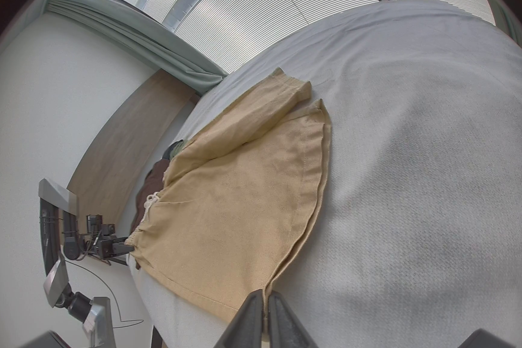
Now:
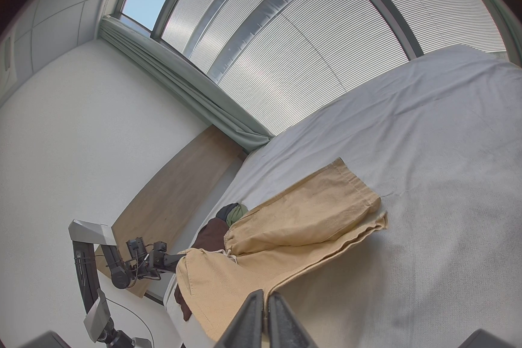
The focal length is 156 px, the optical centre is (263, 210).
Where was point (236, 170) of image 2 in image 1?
[187, 114]
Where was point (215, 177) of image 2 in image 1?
[165, 124]
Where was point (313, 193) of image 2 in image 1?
[246, 104]
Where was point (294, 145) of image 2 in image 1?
[243, 75]
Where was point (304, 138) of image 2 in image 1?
[254, 66]
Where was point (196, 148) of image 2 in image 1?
[143, 95]
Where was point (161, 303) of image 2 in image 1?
[124, 263]
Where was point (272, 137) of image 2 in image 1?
[226, 75]
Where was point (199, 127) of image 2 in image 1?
[146, 73]
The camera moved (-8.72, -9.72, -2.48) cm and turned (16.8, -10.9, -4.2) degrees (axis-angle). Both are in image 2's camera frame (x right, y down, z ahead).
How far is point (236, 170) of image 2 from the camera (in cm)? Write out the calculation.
In image 1: (187, 114)
Lens distortion: too large to triangulate
Depth by eye ≈ 140.7 cm
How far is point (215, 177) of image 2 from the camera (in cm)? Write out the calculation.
In image 1: (165, 124)
Lens distortion: too large to triangulate
Depth by eye ≈ 125.2 cm
